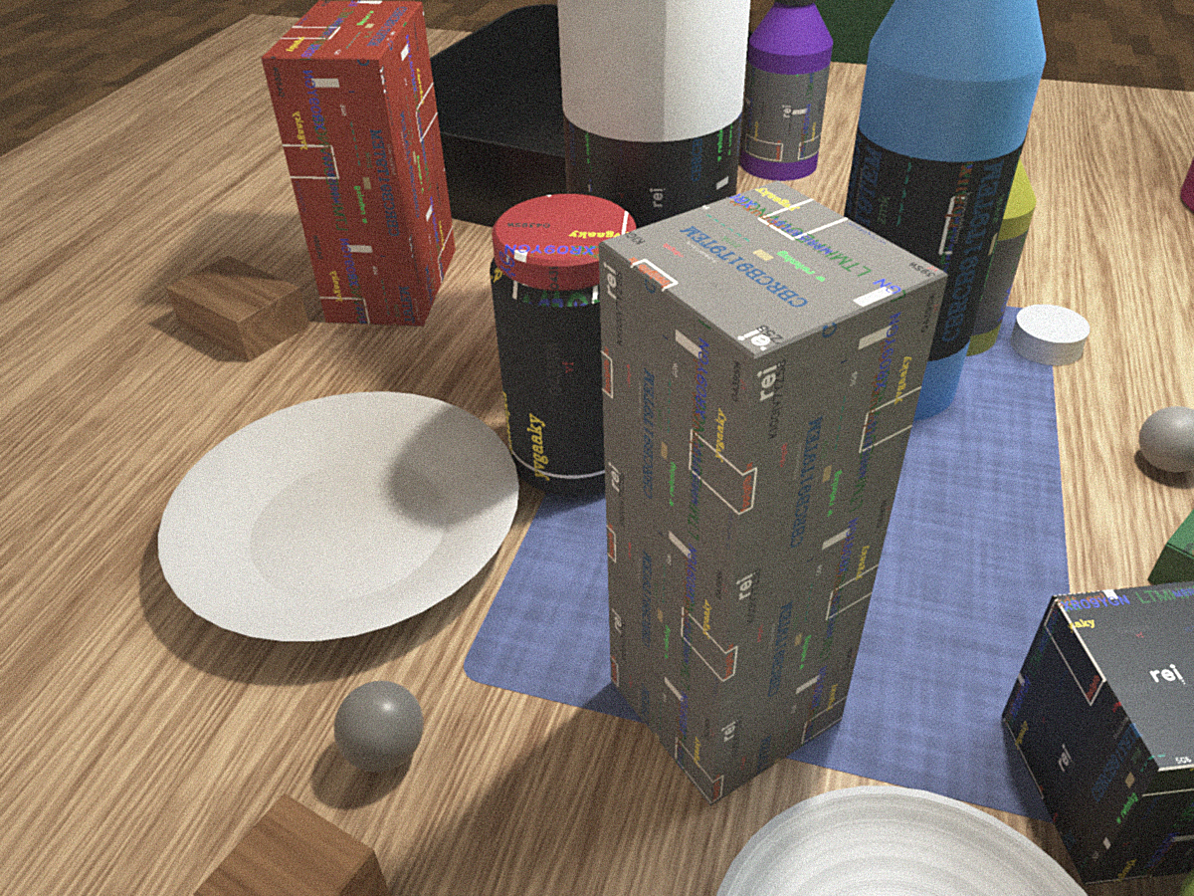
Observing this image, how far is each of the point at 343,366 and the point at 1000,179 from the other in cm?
37.2

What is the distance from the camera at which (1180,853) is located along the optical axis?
1.093ft

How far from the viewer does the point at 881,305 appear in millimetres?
250

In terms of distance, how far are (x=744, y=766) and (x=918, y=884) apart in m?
0.070

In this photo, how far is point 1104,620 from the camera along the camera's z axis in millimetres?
336

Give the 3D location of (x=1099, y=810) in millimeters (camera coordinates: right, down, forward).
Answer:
(168, 121, 327)

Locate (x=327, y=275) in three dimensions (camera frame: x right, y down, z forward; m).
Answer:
(-0.165, -0.106, 0.600)

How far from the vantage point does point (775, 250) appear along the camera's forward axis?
27.0 centimetres

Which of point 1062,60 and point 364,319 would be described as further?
point 1062,60

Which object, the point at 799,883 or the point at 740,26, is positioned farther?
the point at 740,26

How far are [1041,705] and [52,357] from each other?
57.4 cm

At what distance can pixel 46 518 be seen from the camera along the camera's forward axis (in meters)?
0.496

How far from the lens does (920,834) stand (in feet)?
1.130

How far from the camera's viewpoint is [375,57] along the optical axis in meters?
0.510

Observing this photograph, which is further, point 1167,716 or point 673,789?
point 673,789

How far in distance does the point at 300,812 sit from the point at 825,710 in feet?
0.639

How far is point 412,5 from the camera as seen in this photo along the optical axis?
0.574m
